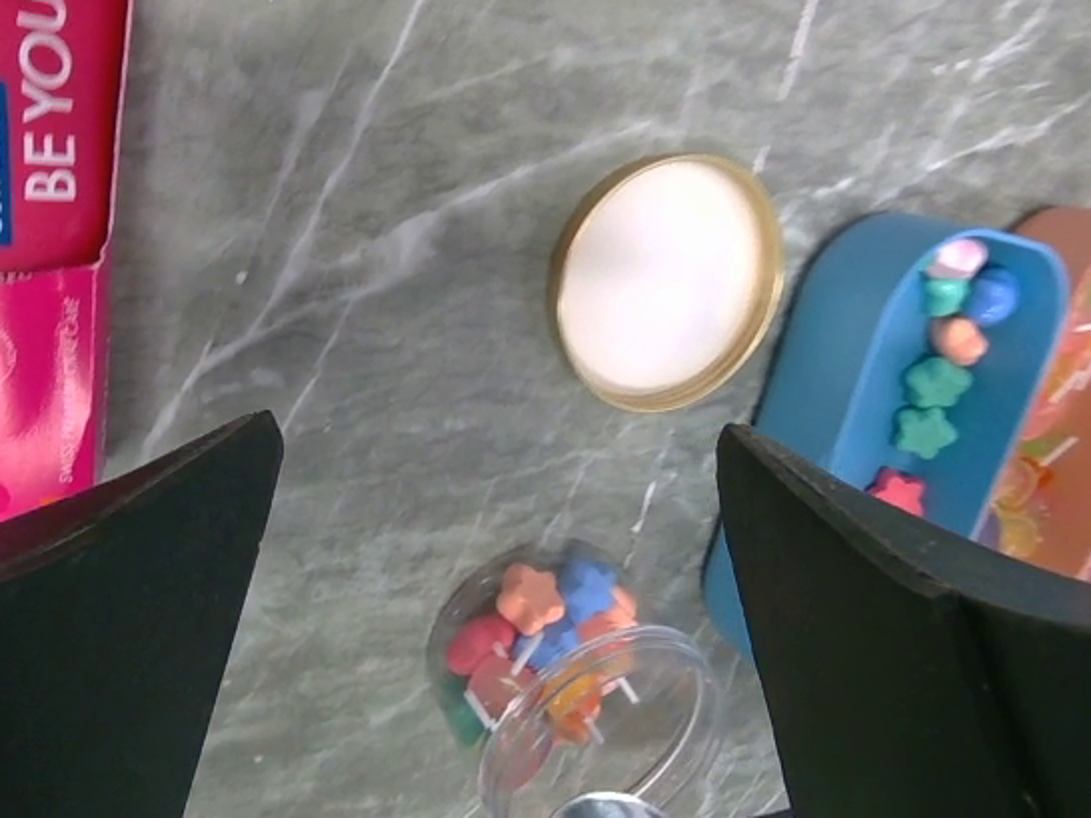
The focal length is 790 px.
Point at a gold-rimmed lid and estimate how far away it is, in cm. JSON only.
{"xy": [644, 247], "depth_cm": 25.2}
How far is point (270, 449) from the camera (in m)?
0.149
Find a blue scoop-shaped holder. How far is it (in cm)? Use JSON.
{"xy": [858, 323], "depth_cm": 25.7}
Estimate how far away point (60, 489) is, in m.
0.169
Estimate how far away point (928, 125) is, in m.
0.290
